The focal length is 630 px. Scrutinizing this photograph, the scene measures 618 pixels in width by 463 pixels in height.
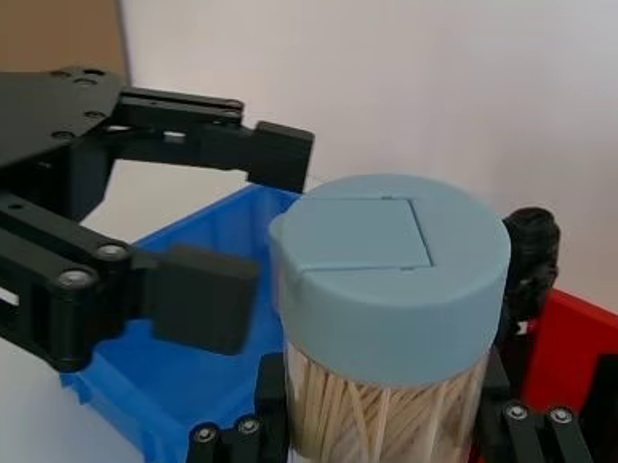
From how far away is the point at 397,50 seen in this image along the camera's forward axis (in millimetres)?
573

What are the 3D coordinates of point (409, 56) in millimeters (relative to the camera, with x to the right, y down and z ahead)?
(93, -162, 568)

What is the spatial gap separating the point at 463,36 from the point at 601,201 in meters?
0.182

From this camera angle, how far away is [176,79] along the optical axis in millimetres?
815

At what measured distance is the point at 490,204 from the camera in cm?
58.3

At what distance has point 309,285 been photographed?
0.376ft

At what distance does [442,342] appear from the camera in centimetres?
11.4

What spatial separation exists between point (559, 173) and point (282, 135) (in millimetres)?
393

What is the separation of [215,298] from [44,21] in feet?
2.412

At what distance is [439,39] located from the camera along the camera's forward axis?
0.539 metres

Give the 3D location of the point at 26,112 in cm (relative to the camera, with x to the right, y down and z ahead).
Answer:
(-6.9, -2.9, 15.8)

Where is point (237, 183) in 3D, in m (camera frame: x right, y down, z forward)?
(-0.078, -0.054, 0.712)

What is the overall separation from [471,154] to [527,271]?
0.223m

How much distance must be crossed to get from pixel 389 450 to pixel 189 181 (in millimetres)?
608

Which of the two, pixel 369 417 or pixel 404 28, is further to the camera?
pixel 404 28

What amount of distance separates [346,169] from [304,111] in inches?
3.09

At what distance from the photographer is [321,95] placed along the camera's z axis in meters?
0.663

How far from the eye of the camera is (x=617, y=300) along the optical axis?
539 mm

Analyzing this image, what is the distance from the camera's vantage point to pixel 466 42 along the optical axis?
522mm

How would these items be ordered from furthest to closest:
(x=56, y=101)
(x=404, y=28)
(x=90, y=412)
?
(x=404, y=28), (x=90, y=412), (x=56, y=101)

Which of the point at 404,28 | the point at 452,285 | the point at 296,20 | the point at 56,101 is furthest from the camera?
the point at 296,20

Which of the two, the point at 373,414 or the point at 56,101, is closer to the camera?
the point at 373,414

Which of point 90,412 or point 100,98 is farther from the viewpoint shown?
point 90,412
